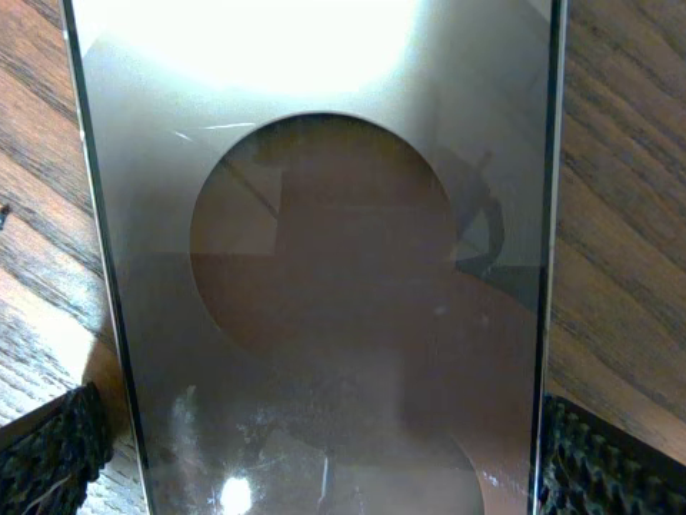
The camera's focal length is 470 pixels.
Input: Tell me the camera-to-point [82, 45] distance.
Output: 3.0 inches.
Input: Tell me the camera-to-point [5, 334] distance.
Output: 3.6 inches.
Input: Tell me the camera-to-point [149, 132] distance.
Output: 3.1 inches.
